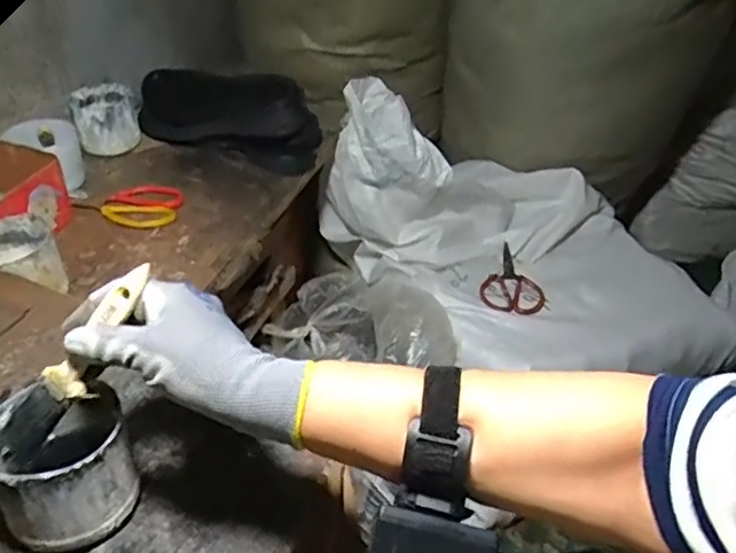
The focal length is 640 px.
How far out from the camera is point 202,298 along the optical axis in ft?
1.38

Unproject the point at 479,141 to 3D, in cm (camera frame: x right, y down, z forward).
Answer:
(23.7, -28.6, 136.8)

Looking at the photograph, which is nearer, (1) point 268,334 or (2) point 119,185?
(2) point 119,185

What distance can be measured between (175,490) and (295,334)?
2.063 ft

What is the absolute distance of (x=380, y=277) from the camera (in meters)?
1.33

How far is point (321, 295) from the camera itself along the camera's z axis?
3.672ft

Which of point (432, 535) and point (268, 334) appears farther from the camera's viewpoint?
point (268, 334)

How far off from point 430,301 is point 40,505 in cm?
75.4

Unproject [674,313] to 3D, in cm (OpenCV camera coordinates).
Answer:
(58.6, 7.1, 123.2)

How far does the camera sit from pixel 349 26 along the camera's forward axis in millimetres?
1262

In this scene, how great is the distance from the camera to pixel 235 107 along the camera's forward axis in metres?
1.03

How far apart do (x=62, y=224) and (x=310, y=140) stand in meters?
0.39

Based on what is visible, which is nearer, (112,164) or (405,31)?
(112,164)

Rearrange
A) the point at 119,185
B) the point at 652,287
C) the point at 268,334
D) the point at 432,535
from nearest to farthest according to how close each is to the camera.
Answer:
the point at 432,535
the point at 119,185
the point at 268,334
the point at 652,287

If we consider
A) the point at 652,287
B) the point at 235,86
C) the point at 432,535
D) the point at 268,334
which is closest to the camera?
the point at 432,535

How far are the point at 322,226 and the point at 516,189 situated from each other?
16.02 inches

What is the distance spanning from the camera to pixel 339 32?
1.26m

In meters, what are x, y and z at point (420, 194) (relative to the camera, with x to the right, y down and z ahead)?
(0.093, -0.145, 1.144)

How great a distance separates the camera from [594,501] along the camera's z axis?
0.34m

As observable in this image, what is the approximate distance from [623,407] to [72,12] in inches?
40.07

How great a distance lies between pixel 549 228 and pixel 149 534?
1120 mm

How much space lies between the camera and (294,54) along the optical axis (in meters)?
1.19

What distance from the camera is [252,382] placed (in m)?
0.39
